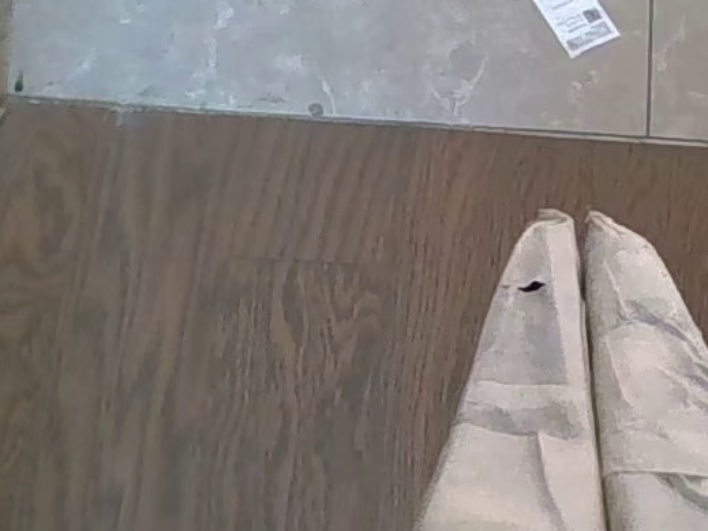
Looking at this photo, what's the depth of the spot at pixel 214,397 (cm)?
71.1
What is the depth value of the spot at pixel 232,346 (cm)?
72.5
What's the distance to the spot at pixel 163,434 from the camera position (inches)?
27.9
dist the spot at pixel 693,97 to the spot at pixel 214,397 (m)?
0.473
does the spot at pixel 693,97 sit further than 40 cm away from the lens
Yes
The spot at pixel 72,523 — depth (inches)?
27.4
